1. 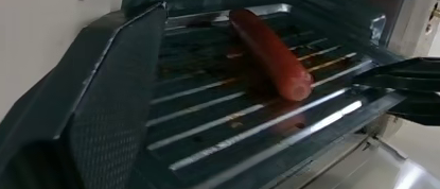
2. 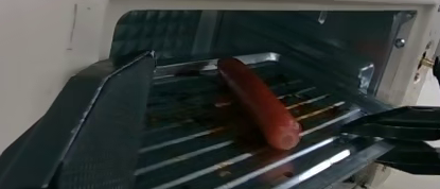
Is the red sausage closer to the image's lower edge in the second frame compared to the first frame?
Yes.
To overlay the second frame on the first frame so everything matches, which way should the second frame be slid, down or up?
Up.
